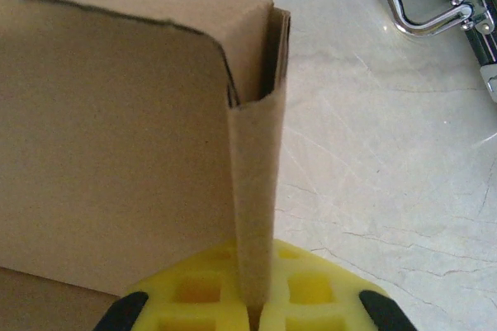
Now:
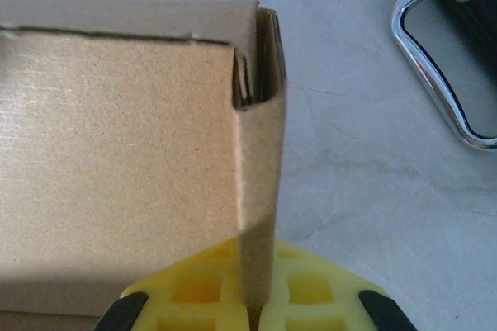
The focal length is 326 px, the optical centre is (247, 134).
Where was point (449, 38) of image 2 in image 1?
out of view
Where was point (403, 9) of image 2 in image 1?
out of view
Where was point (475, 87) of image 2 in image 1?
out of view
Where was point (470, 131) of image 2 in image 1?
[404, 19]
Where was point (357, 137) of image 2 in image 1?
[306, 30]
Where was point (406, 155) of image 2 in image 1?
[349, 44]
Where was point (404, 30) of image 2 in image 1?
out of view
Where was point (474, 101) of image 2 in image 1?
out of view
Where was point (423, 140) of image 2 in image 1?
[365, 29]
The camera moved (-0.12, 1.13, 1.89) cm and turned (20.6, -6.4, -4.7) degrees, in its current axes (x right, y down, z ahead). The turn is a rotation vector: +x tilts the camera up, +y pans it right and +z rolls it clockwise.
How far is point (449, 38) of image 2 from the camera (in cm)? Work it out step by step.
Same point in image 1: out of view, so can't triangulate
Depth ≈ 20.1 cm
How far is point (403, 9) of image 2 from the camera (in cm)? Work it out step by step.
Same point in image 1: out of view, so can't triangulate
Depth ≈ 19.1 cm
